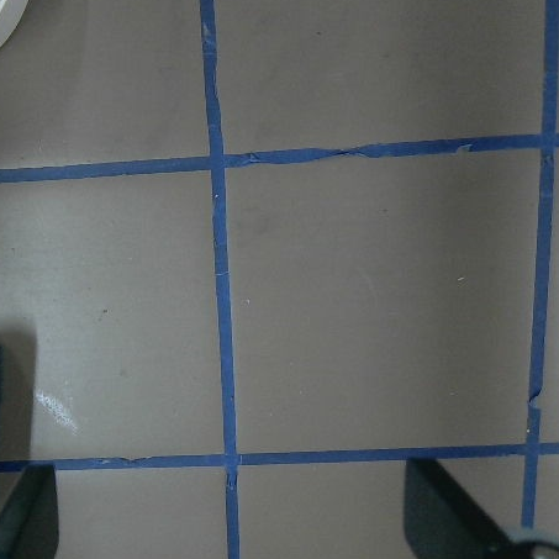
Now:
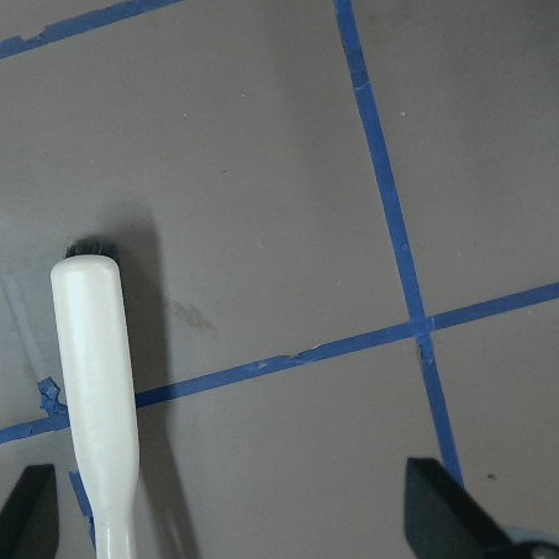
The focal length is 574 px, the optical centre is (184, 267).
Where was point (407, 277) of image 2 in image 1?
[228, 421]
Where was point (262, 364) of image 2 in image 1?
[105, 461]
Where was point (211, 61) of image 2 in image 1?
[110, 227]
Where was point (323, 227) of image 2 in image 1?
[172, 370]
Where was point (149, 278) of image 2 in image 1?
[31, 377]
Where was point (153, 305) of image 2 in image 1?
[30, 398]
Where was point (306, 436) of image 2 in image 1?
[128, 521]
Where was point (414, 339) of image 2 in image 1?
[224, 468]
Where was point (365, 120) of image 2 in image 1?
[219, 298]
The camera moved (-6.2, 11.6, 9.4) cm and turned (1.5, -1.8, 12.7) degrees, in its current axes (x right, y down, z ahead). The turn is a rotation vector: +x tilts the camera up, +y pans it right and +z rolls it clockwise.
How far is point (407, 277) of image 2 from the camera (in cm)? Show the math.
Match in image 1: (228, 421)
Lens distortion: small
Corrected for the turn = (228, 421) rotated by (-1.5, 1.8, -12.7) degrees = (281, 422)
Disparity in y = 422 - 277 = 145 px
Pixels from centre = 422 - 267 = 155 px
Depth = (focal length * move down - pixels from centre * move ahead) / disparity = (574 * 11.6 - 155 * 9.4) / 145 = (6658.4 - 1457) / 145 = 5201.4 / 145 = 35.9 cm
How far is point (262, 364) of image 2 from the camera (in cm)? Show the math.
Match in image 1: (105, 461)
Lens distortion: small
Corrected for the turn = (105, 461) rotated by (-1.5, 1.8, -12.7) degrees = (169, 488)
Disparity in y = 488 - 364 = 124 px
Pixels from centre = 488 - 267 = 221 px
Depth = (focal length * move down - pixels from centre * move ahead) / disparity = (574 * 11.6 - 221 * 9.4) / 124 = (6658.4 - 2077.4) / 124 = 4581 / 124 = 36.9 cm
